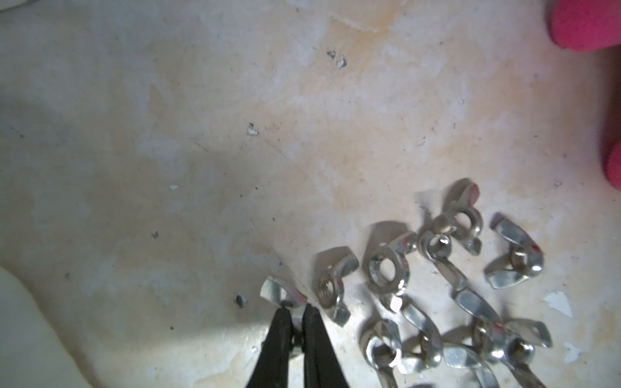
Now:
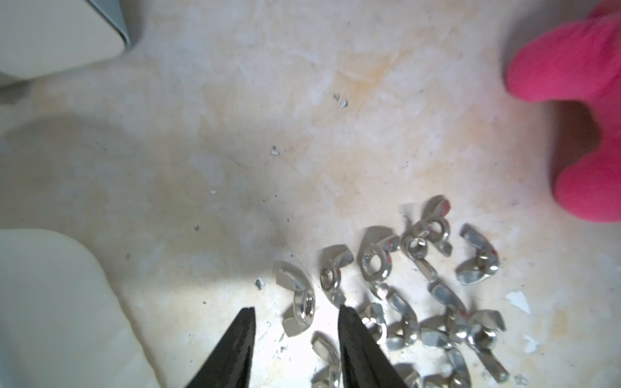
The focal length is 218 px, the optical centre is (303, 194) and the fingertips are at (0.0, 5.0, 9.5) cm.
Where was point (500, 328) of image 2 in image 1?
[546, 343]
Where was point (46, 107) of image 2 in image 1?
out of view
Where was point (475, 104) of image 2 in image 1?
[511, 59]
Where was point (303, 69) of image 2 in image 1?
[285, 17]
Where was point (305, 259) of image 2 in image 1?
[297, 267]
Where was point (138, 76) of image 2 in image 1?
[59, 33]
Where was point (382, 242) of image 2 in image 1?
[395, 243]
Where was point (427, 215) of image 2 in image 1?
[450, 205]
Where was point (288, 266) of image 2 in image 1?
[277, 277]
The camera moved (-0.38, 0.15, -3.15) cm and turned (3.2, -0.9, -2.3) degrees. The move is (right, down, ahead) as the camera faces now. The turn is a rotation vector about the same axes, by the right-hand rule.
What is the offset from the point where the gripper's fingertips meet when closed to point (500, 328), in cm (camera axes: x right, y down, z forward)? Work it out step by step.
Match in image 1: (546, 343)
Lens distortion: small
With the camera's turn undone = (546, 343) rotated by (-3.2, 0.9, 2.3) degrees = (558, 375)
Parallax in x = 558 - 500 = 58 px
Pixels from centre = 558 - 303 = 255 px
Depth = (focal length × move right - pixels from centre × move ahead) / parallax = (218 × (-0.38) - 255 × (-3.15)) / 58 = (-82.84 - (-803.25)) / 58 = 720.41 / 58 = 12.4 cm
Right of the camera ≈ 11.3 cm
Down from the camera ≈ 7.2 cm
Offset = (right, down, depth) - fingertips = (11.3, 7.2, 12.4) - (0.0, 5.0, 9.5) = (11.3, 2.2, 2.9) cm
Would closing now pinch that exact spot? no
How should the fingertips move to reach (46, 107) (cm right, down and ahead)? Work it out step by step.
Match in image 1: out of view, so can't triangulate
Estimated depth ≈ 13.2 cm
Right of the camera ≈ -15.6 cm
Down from the camera ≈ -5.0 cm
Offset = (right, down, depth) - fingertips = (-15.6, -5.0, 13.2) - (0.0, 5.0, 9.5) = (-15.6, -10.0, 3.7) cm
Would closing now pinch that exact spot? no
